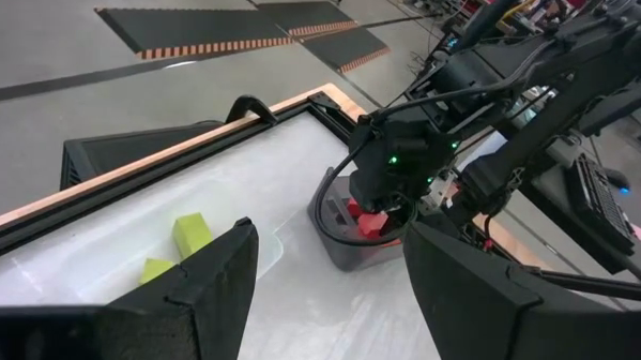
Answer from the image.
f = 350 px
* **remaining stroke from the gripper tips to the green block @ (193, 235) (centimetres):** 25
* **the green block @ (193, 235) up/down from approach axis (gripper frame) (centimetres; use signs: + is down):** 14
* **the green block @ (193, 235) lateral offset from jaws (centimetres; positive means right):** -13
